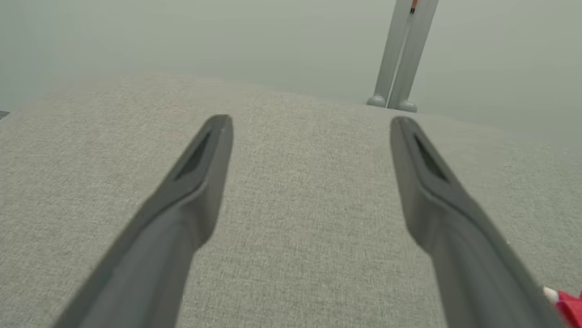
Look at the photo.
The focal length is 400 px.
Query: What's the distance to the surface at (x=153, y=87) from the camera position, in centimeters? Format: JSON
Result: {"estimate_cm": 47.8}
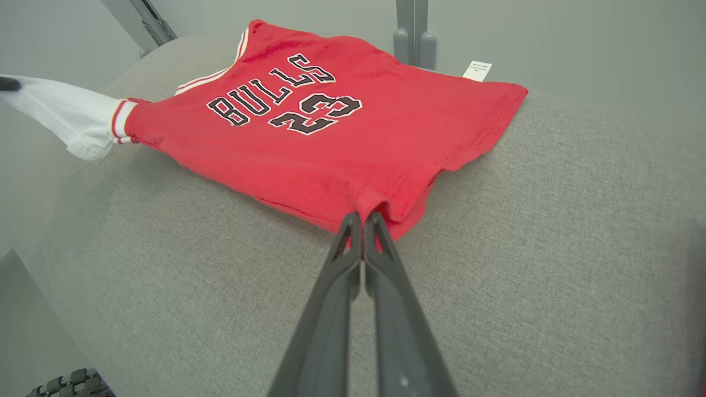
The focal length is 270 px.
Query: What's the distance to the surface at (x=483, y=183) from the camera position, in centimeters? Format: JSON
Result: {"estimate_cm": 25.6}
